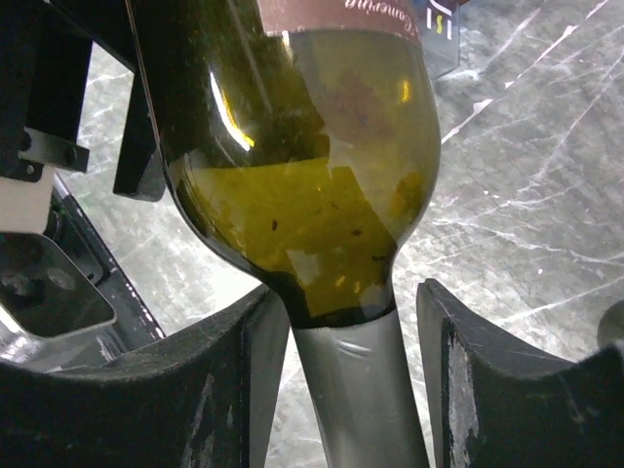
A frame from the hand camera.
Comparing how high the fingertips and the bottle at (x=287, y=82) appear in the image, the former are lower.
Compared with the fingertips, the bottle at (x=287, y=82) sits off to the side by 1.1 centimeters left.
